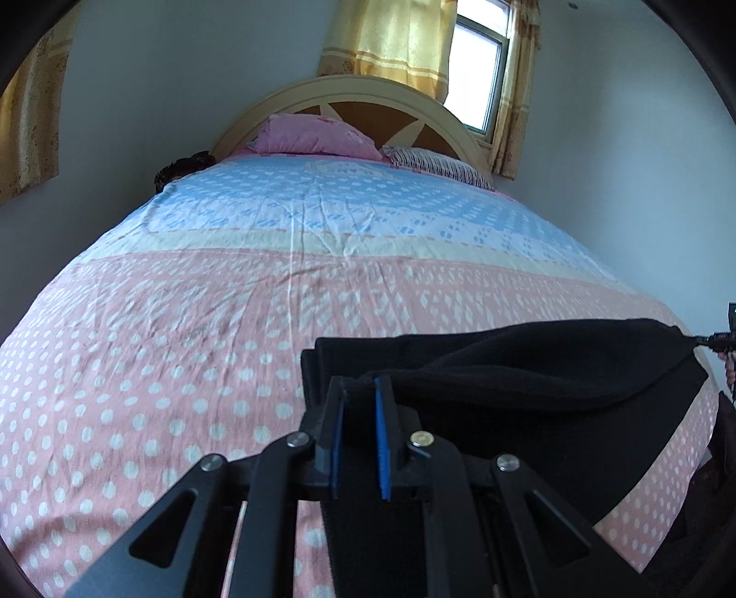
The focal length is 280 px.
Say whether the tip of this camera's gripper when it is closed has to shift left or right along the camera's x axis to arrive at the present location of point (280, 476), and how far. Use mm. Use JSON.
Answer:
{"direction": "left", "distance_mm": 19}

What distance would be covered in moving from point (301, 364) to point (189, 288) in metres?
0.138

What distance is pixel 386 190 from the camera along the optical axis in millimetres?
675

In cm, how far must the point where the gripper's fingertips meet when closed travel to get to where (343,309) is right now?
11.5

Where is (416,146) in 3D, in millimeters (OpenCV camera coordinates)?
(355, -1051, 1527)

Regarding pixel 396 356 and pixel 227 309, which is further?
pixel 227 309

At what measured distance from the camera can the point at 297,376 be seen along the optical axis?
0.170 m

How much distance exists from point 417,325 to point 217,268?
0.199 m

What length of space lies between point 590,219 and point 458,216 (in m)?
1.710

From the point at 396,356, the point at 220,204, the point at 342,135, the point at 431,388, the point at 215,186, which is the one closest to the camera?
the point at 431,388

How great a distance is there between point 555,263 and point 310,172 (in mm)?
692

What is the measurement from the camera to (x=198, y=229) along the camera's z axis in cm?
32.4

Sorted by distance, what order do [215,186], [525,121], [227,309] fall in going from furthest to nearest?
[525,121]
[215,186]
[227,309]

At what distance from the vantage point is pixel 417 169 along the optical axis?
128.9 cm

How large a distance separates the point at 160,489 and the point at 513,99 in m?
2.322

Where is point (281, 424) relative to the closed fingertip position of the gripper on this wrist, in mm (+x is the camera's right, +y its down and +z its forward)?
(-42, 25, 9)

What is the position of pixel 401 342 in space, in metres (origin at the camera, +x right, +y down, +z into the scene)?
(0.029, 0.020, 0.196)

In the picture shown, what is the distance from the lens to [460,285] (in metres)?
0.312

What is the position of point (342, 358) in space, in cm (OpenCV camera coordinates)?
(-1.1, 2.8, 17.4)

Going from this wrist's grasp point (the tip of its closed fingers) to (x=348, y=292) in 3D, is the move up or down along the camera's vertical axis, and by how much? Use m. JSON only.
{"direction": "up", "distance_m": 0.054}

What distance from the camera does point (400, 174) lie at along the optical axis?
1010mm

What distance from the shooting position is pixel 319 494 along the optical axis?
0.062m

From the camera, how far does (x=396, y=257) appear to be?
34.0cm

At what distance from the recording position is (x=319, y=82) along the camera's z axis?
1195 millimetres

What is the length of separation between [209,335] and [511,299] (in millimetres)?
324

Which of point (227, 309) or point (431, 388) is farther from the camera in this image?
point (227, 309)

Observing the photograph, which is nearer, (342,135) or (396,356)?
(396,356)
